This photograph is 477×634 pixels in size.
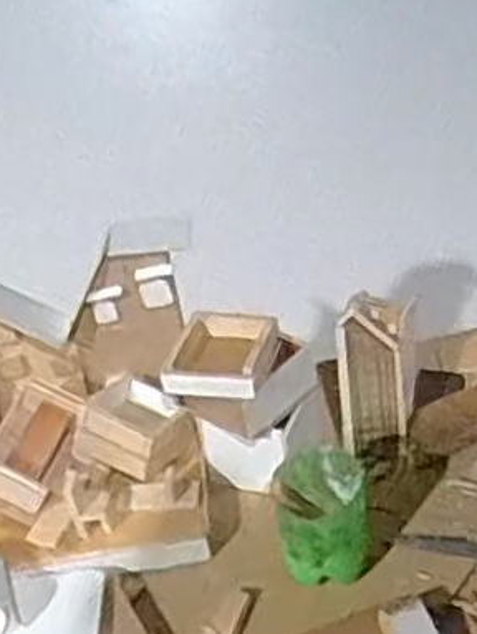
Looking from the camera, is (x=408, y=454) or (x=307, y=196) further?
(x=307, y=196)

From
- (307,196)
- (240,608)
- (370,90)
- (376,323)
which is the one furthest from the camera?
(307,196)

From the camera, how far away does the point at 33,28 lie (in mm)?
1264

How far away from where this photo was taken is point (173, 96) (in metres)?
1.341

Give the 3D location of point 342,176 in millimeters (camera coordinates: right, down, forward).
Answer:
(140, -190, 1313)

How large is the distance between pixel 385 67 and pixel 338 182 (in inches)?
7.48

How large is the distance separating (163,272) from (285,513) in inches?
7.43

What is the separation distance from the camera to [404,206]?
50.51 inches

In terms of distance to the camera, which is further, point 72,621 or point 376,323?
point 376,323

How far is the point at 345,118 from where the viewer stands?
1.295m

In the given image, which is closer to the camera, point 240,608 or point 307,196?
point 240,608

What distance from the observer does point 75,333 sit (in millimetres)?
699

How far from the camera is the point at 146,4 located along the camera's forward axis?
1.289 m

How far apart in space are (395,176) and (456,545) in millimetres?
729

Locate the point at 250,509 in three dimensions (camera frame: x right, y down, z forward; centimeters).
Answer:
(0.9, 13.4, 67.7)

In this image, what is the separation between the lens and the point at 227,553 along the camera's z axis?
64.8 centimetres

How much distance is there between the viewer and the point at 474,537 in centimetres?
61.9

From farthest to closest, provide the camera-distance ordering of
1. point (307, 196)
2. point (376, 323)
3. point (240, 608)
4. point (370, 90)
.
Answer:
point (307, 196)
point (370, 90)
point (376, 323)
point (240, 608)

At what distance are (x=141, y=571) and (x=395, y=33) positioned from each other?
0.754m

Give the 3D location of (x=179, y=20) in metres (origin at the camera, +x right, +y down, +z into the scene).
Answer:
(-0.076, -0.392, 1.308)

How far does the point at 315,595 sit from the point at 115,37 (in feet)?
2.967

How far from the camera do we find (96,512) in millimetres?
638

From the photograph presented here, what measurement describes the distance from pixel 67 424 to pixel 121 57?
744mm
